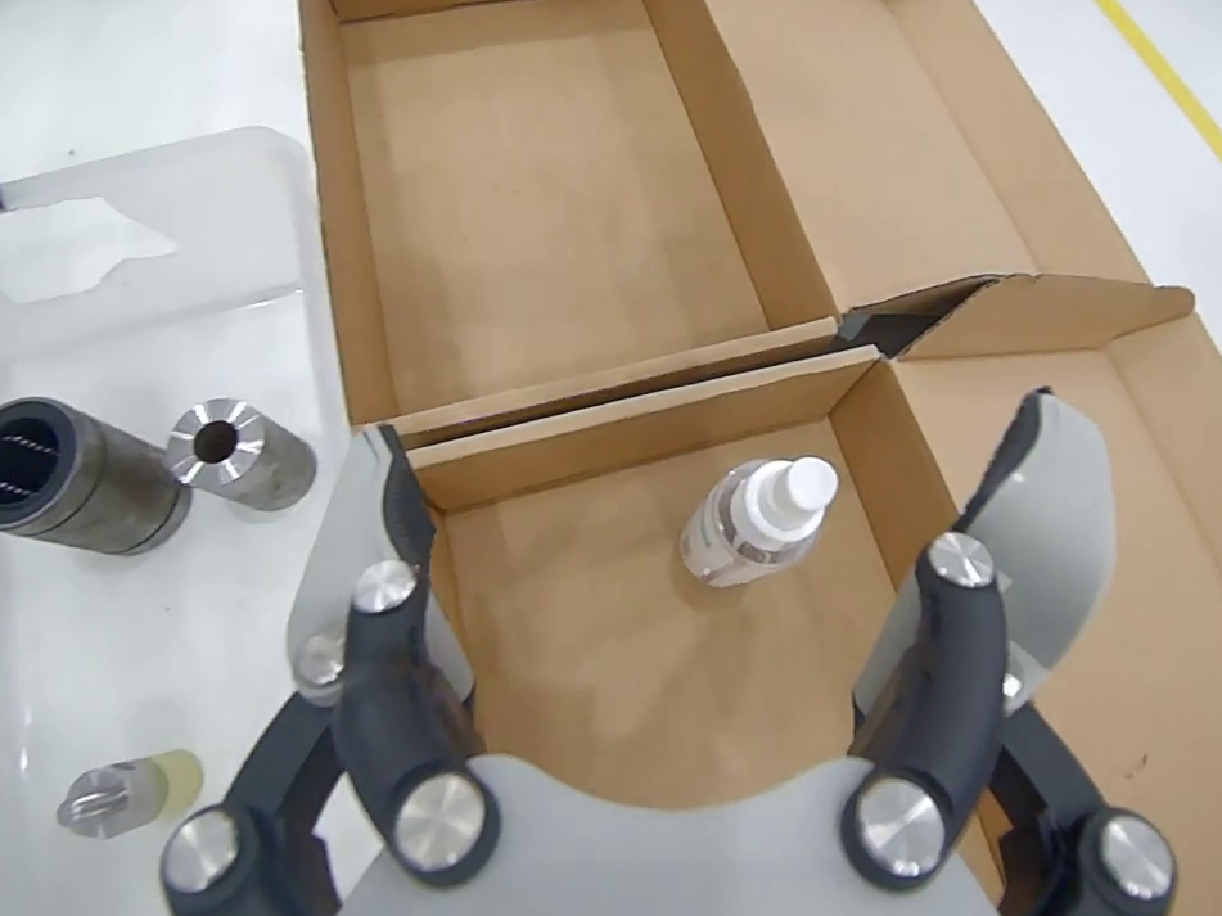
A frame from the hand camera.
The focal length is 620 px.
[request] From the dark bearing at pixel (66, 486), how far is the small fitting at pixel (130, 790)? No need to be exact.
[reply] 11 cm.
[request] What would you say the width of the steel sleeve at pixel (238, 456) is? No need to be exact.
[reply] 4 cm.
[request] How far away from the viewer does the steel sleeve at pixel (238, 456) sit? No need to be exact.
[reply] 24 cm.
